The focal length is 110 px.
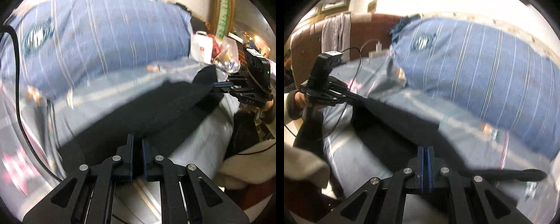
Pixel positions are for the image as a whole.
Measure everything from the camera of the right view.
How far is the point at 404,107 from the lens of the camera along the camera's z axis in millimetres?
381

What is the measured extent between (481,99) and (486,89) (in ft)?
0.165

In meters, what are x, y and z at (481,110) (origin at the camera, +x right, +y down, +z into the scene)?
(0.256, -0.050, 0.411)

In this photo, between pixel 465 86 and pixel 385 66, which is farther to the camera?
pixel 385 66

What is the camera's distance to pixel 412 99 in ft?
1.445

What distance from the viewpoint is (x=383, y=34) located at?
1.786ft

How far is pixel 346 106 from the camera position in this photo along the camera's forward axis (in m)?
0.343

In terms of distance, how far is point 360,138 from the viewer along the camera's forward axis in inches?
10.08

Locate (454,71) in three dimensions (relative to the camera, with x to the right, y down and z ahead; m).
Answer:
(0.144, -0.225, 0.423)

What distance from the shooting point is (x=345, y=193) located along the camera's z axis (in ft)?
0.455

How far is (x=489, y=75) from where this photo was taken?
1.135ft

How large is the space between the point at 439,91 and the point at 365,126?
0.367m

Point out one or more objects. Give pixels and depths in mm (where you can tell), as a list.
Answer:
- brown headboard (361,31)
- pants (394,124)
- large blue striped pillow (482,72): 360 mm

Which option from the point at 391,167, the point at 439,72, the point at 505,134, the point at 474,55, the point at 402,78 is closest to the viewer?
the point at 391,167

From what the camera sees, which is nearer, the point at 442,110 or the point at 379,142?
the point at 379,142

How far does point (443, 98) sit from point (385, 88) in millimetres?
280

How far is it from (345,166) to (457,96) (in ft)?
1.595

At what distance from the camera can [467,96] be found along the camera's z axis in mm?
426
